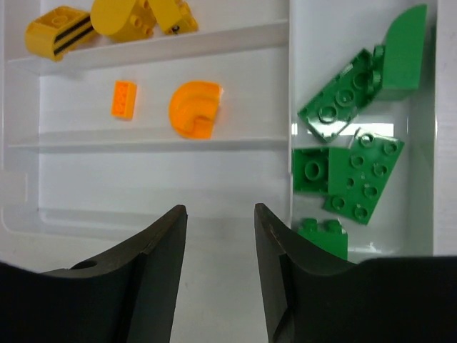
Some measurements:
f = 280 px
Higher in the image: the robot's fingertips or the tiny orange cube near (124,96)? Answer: the tiny orange cube near (124,96)
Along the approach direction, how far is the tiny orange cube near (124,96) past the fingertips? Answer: 13.3 cm
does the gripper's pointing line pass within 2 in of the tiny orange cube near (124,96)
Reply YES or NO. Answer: NO
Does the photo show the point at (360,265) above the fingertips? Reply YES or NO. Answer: NO
